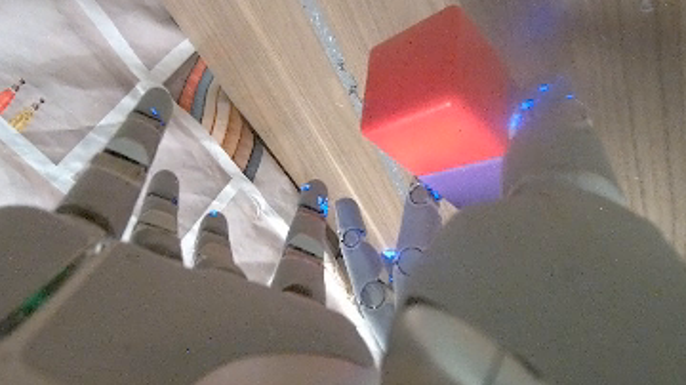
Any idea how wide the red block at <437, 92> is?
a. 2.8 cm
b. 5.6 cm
b.
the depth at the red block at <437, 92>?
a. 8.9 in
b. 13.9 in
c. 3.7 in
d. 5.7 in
d.
